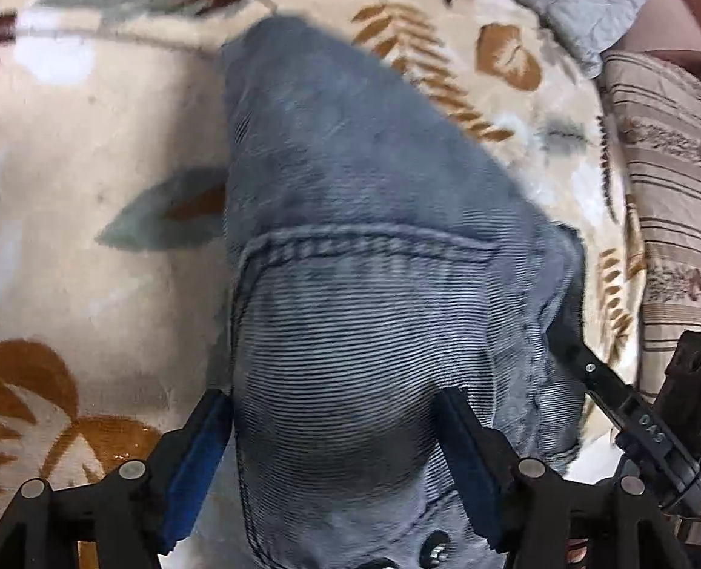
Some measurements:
- What depth does the camera see the grey-blue corduroy pants @ [352, 240] at? Reply in plain English.
- 4.1in, roughly.
- distance the leaf-patterned blanket @ [49, 192] and the grey-blue corduroy pants @ [352, 240]
Reply in plain English.
- 4.5in
- Okay, the surface at [163, 307] versus the surface at [319, 439]: which one's closer to the camera? Reply in plain English.
- The surface at [319, 439] sits closer.
